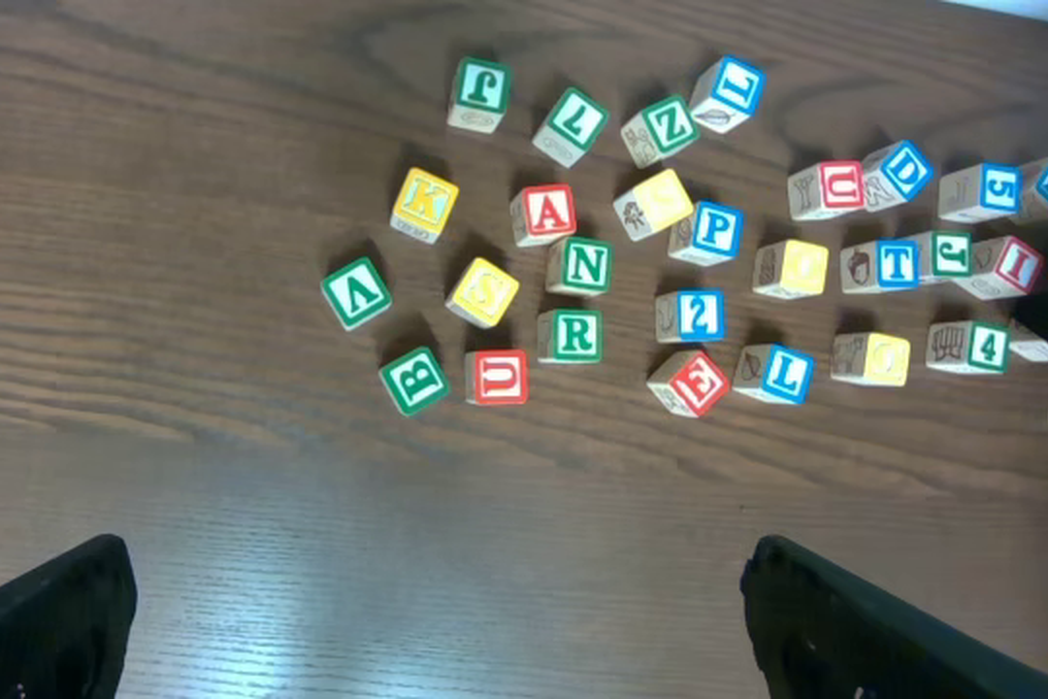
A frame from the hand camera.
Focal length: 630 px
the wooden block located at [482, 78] - width: 33 millimetres
the wooden block located at [482, 78] distance from viewpoint: 367 millimetres
spatial distance the wooden block located at [482, 78] to the cube located at [569, 133]: 60 millimetres
